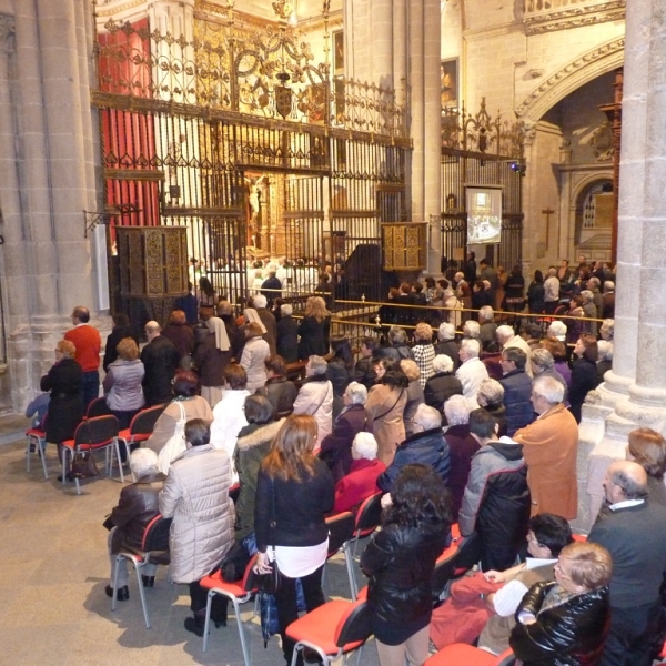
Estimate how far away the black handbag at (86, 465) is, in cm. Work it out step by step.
Endpoints: (71, 471), (98, 471)
Real span ≈ 25.2 cm
Span in the image = 98 − 71 = 27 px
Focal length ≈ 730 px
Depth = focal length × real span ÷ span in the image = 730 × 25.2 ÷ 27 = 681.3 cm
